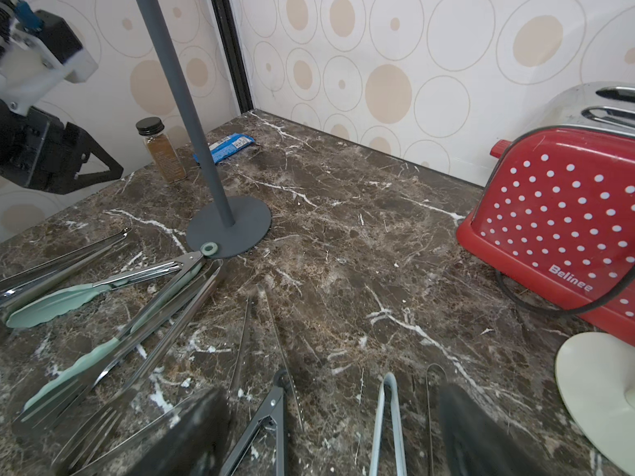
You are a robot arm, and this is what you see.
lateral/vertical alignment correction for the red-and-steel toaster
Answer in meters. right 0.243 and up 0.022
Robot, how far forward along the approach axis is the red-and-steel toaster from your fingertips, in meters? Digits only. 0.199
